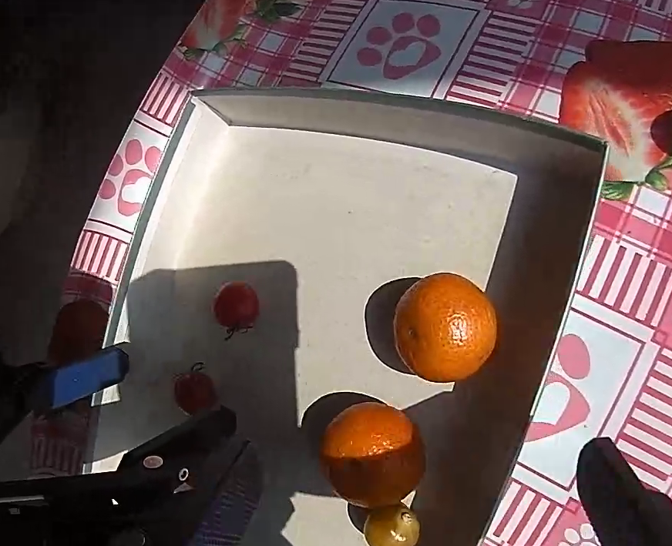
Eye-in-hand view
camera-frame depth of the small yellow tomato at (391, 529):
16 centimeters
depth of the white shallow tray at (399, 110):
18 centimeters
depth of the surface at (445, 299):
15 centimeters
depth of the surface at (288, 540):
20 centimeters
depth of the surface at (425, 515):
17 centimeters
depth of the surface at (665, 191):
15 centimeters
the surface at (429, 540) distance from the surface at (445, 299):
10 centimeters
